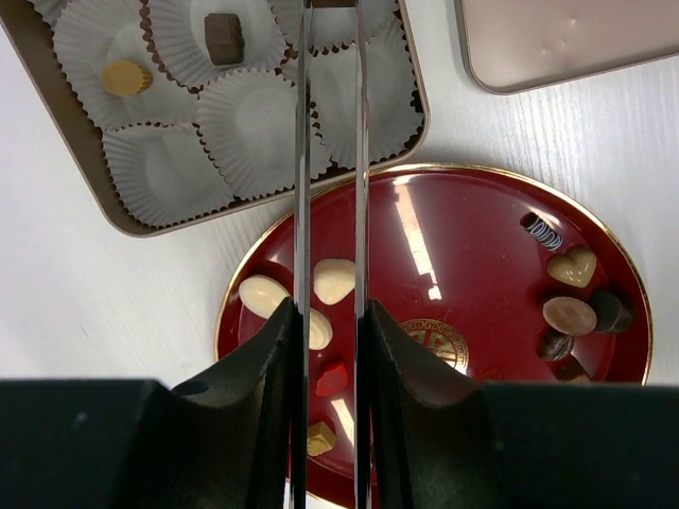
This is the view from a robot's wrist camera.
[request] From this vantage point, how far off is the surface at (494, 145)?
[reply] Maybe 257mm.
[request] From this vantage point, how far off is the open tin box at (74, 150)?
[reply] Maybe 218mm.
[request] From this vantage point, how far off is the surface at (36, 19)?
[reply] Maybe 221mm.
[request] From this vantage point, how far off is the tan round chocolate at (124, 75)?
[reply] Maybe 238mm.
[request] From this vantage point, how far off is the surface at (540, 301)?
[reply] Maybe 290mm.
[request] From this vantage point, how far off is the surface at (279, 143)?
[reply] Maybe 260mm.
